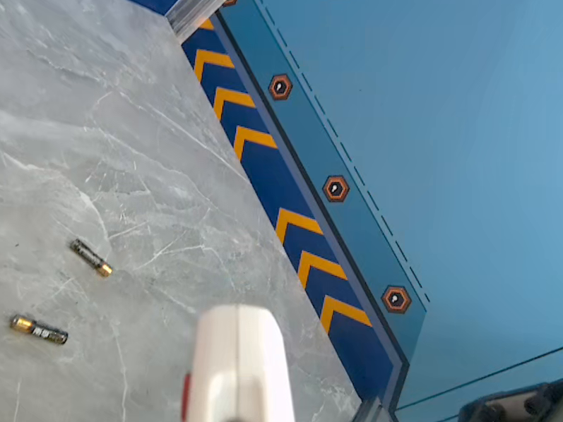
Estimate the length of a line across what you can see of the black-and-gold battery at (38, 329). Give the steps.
Actual span ≈ 4.4 cm
Opposite edges: (11, 320), (67, 339)
Span in pixels = √((67 − 11)² + (339 − 320)²) = 59 px
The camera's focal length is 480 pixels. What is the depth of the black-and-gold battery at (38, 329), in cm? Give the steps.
Distance from the camera = focal length × actual span / span in pixels = 480 × 4.4 / 59 = 35.8 cm
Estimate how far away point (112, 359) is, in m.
0.414
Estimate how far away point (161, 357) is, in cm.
45.9
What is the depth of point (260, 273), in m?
0.688
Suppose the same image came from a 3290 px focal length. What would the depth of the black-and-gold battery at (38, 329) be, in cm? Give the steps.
Distance from the camera = focal length × actual span / span in pixels = 3290 × 4.4 / 59 = 245.4 cm
